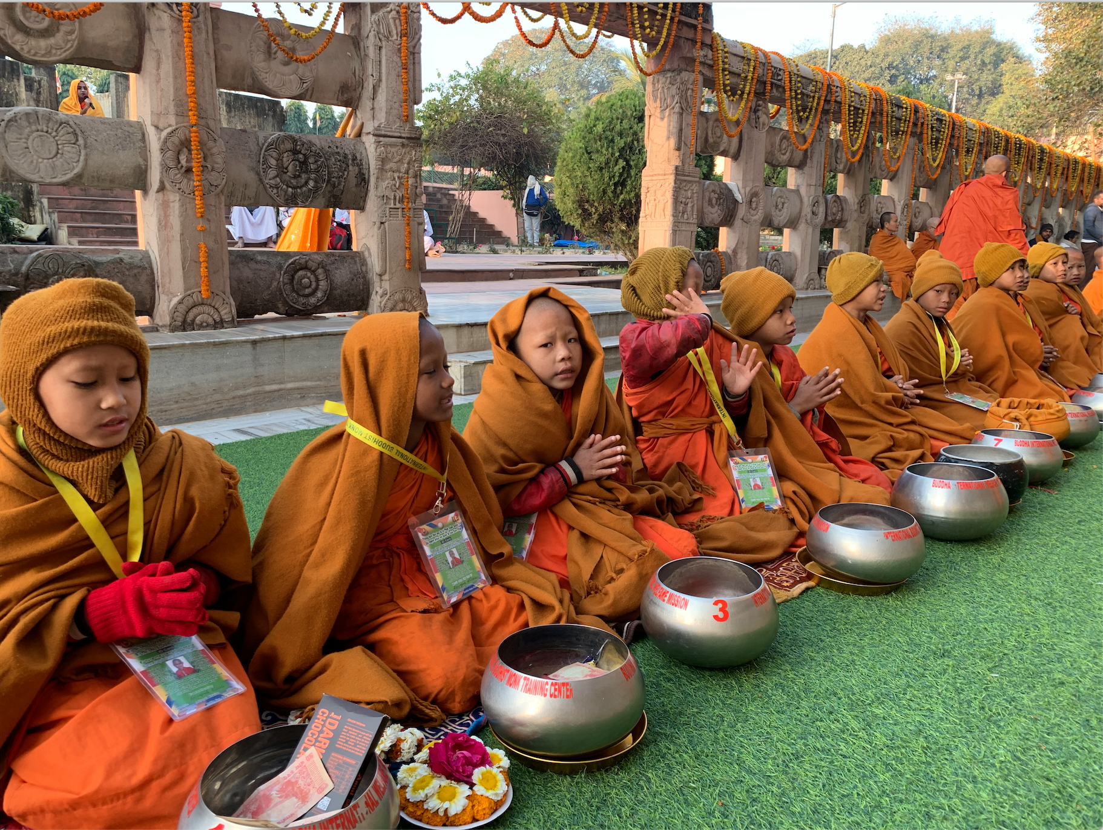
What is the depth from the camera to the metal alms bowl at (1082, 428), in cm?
471.5
